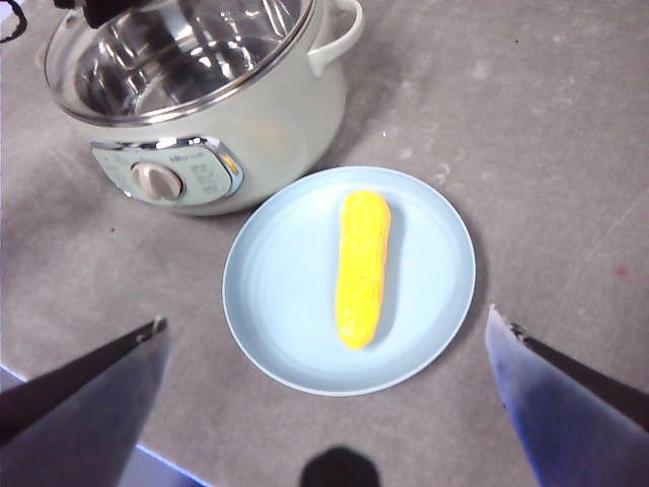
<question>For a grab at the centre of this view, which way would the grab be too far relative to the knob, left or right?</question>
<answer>right</answer>
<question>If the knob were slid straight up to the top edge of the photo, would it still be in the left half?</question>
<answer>yes</answer>
